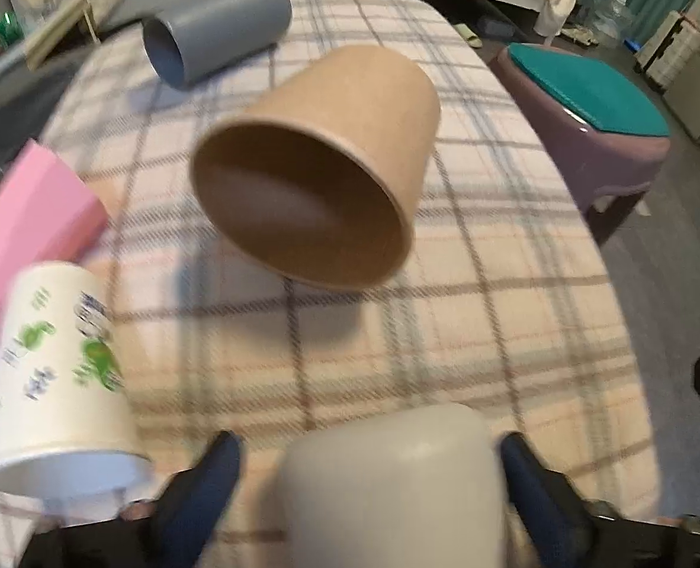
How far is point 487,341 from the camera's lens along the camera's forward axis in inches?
6.26

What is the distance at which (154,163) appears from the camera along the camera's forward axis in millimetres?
196

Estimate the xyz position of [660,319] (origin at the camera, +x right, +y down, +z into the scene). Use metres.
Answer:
(0.895, 0.064, 0.771)

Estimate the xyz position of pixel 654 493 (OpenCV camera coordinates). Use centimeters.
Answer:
(17.3, 11.1, 12.5)

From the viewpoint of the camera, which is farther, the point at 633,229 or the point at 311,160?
the point at 633,229

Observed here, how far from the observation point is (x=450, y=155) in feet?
0.69

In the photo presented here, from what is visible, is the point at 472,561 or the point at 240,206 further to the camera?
the point at 240,206

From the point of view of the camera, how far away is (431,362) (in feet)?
0.50

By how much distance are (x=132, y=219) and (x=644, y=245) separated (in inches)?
50.09

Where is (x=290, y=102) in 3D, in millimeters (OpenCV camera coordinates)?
(-19, -58, 104)

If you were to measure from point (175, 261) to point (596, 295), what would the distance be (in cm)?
22.8

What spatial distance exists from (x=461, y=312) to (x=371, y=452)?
10.2 cm

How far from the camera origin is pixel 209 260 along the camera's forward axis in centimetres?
16.8

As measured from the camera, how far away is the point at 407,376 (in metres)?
0.15

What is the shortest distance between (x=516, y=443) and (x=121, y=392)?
0.13 metres

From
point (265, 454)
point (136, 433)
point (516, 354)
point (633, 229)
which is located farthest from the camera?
point (633, 229)

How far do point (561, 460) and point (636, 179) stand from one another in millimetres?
474

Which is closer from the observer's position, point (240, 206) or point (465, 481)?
point (465, 481)

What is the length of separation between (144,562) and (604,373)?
209 millimetres

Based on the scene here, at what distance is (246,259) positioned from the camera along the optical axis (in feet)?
0.56

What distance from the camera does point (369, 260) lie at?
150mm

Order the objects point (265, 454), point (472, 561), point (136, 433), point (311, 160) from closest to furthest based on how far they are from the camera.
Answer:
point (472, 561), point (136, 433), point (265, 454), point (311, 160)

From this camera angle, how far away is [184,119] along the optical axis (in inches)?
8.46
